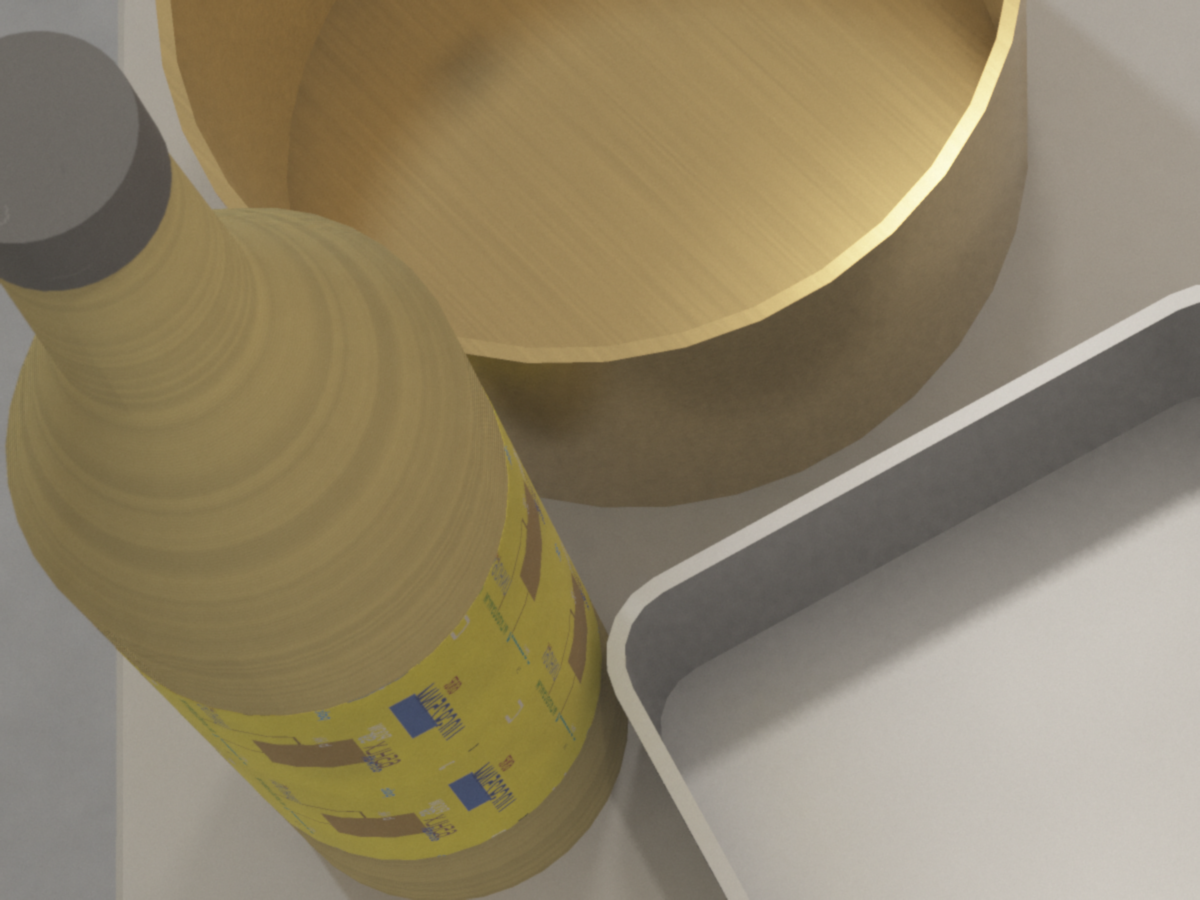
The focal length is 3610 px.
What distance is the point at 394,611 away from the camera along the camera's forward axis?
57.1 cm

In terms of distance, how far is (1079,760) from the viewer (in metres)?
0.724

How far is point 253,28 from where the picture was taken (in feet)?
2.502

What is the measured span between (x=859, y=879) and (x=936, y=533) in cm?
7.4

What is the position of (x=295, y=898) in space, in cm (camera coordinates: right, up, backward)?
(-6.3, -9.2, -74.1)

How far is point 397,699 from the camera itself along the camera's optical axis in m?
0.604

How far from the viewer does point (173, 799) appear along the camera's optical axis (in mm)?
752

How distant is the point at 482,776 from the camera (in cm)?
66.3

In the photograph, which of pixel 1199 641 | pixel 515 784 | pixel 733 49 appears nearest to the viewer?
pixel 515 784

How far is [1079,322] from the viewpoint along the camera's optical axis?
75.8 centimetres

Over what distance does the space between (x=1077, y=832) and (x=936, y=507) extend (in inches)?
2.79

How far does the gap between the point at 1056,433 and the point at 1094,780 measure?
0.070 m

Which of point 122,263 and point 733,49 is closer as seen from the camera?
point 122,263

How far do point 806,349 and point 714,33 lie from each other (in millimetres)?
120

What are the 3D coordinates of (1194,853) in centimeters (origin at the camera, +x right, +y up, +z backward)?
(11.8, -8.0, -71.5)

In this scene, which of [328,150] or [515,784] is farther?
[328,150]

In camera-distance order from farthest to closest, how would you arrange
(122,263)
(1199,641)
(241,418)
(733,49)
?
(733,49) → (1199,641) → (241,418) → (122,263)

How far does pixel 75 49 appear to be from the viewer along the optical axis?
1.543 ft

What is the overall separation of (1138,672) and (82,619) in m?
1.075

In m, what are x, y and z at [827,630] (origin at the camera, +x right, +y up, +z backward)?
(0.047, -0.037, -0.741)

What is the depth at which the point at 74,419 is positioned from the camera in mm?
531

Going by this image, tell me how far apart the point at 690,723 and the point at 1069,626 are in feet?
0.262
